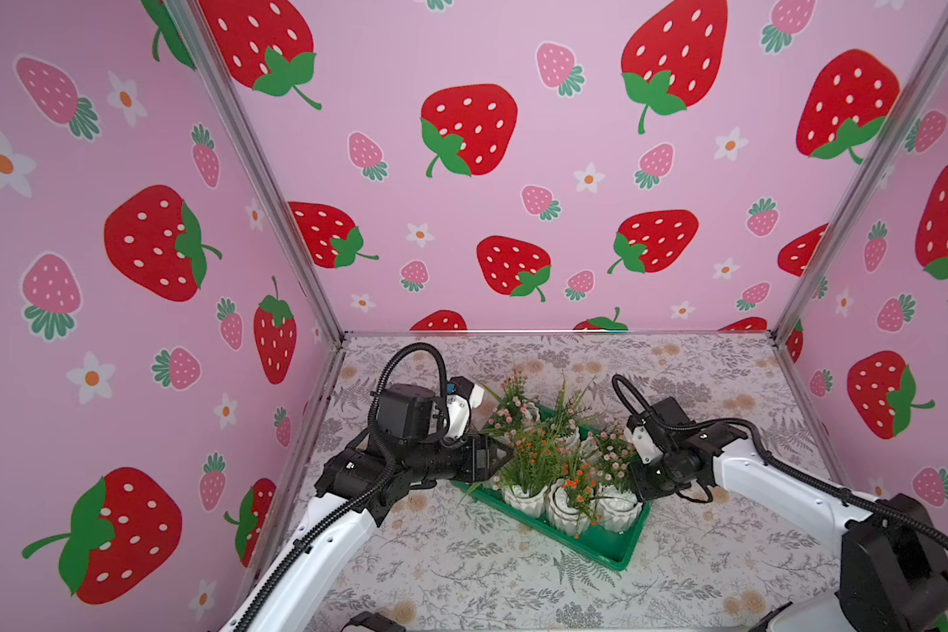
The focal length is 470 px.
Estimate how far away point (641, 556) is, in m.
0.873
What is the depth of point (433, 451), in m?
0.619
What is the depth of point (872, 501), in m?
0.477
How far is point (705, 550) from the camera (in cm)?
87.8
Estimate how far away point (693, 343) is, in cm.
122.0
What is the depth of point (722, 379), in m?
1.152
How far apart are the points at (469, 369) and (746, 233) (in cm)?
71.8
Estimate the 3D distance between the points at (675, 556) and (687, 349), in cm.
54.6
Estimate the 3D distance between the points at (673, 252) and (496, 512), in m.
0.710
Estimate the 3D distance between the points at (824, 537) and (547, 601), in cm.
49.6
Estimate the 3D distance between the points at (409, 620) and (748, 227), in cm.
105.4
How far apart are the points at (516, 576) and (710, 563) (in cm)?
36.0
